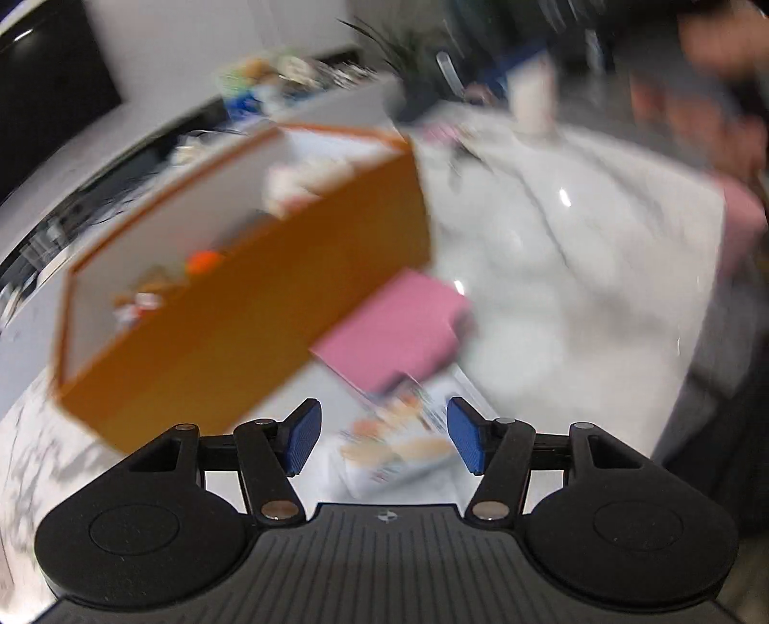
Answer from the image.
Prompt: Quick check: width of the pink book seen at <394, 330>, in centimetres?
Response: 9.6 cm.

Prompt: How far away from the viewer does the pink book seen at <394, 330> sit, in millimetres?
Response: 238 mm.

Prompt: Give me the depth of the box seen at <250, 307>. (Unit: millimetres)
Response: 204 mm.

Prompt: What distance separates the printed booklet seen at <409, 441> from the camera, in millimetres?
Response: 191 mm.

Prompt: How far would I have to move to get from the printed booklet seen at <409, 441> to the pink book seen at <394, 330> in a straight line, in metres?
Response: 0.077 m.

